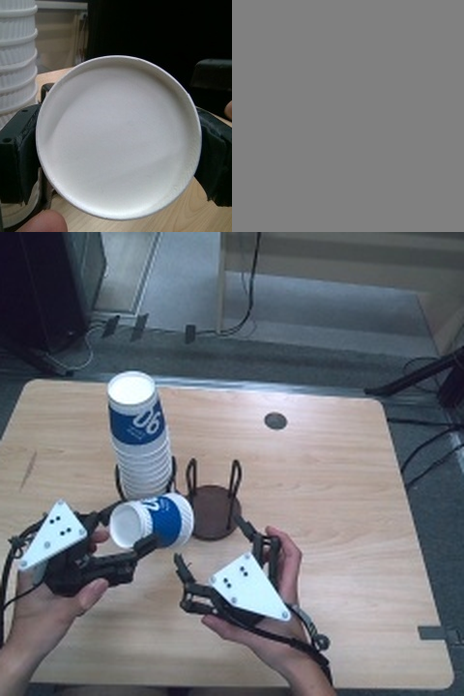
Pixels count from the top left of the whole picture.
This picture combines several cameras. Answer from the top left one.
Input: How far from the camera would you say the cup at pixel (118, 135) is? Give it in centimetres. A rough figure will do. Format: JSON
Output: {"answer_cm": 9}
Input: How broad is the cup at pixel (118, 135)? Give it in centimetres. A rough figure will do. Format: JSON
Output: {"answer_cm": 6}
